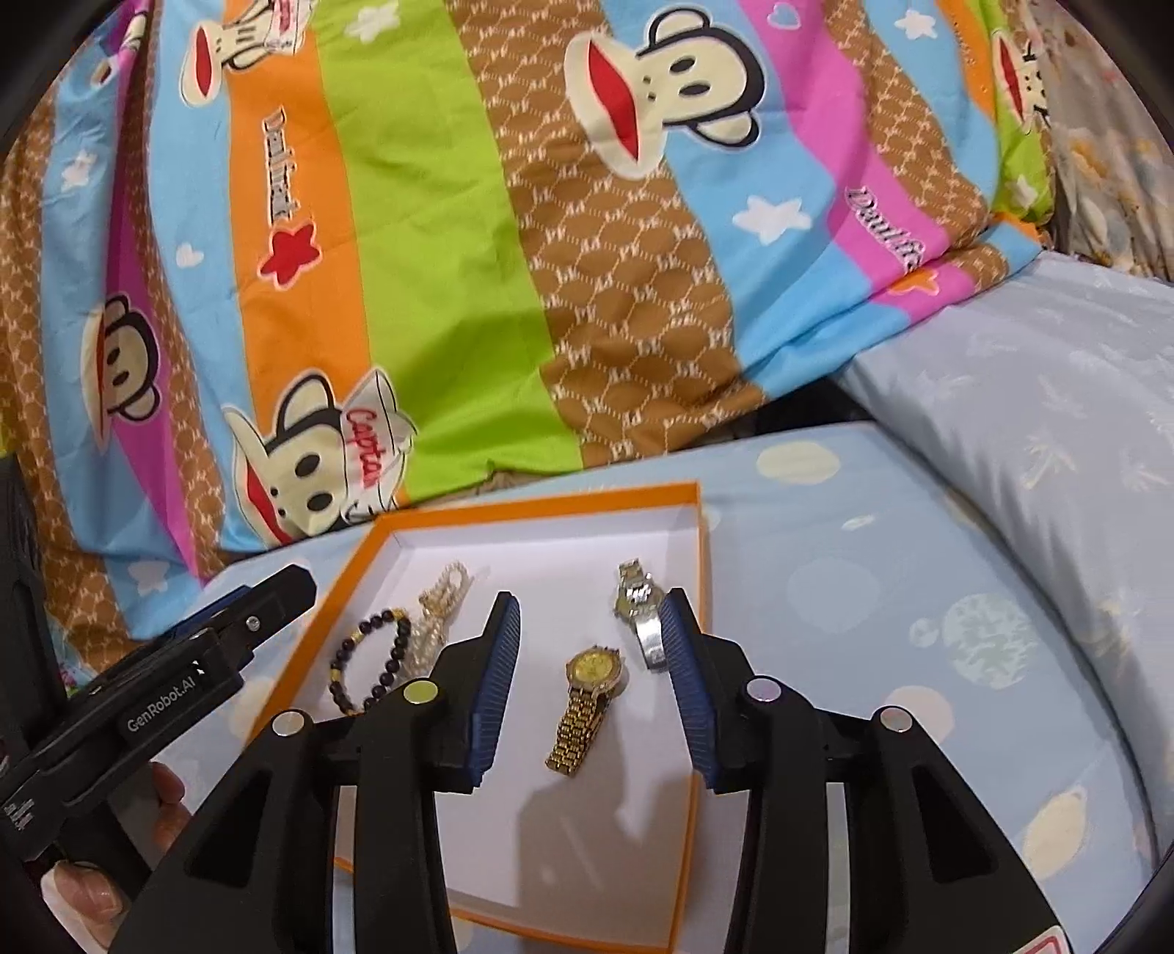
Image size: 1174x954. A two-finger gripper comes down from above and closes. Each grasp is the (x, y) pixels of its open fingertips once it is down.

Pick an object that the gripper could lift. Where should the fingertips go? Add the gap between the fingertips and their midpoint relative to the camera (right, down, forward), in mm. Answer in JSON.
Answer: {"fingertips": [[549, 705], [632, 717]], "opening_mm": 37, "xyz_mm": [0, 89, 171]}

